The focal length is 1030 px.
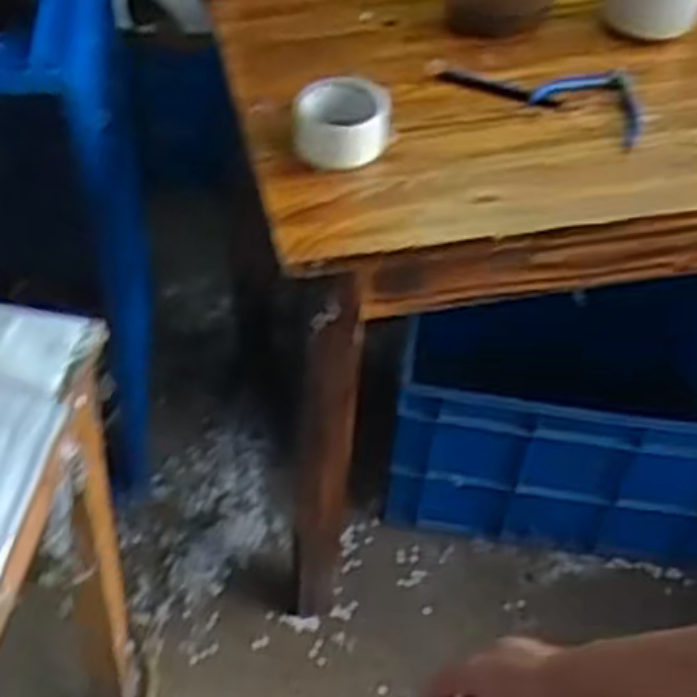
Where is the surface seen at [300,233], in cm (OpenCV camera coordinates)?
(-4.7, -10.9, 100.6)

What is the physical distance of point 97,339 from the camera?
0.867 metres

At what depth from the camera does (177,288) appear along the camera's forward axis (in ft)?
6.607

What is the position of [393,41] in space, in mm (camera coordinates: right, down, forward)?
(48, -349, 1242)

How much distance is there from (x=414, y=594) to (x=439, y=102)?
777 millimetres

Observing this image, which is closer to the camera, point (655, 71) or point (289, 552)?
point (655, 71)

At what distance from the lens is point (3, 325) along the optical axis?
82.3 centimetres

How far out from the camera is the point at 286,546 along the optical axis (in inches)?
63.32

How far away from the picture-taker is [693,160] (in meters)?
1.089

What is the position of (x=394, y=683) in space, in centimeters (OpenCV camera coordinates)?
(6.8, 48.6, 146.9)

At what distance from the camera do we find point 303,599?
1559mm

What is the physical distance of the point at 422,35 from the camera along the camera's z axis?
124.2 centimetres

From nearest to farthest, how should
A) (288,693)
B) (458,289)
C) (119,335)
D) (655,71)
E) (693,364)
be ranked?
(458,289), (655,71), (288,693), (119,335), (693,364)

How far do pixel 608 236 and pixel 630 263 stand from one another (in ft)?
0.263

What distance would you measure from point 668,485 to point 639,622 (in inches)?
10.05

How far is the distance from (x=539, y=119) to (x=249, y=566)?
807 mm

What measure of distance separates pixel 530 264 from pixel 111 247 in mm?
695

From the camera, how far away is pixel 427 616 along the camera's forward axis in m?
1.568

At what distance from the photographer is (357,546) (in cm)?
162.9

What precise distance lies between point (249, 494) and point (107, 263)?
1.467 ft

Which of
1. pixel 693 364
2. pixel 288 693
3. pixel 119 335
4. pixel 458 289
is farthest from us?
pixel 693 364

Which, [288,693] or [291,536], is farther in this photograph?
[291,536]

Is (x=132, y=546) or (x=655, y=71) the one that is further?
(x=132, y=546)
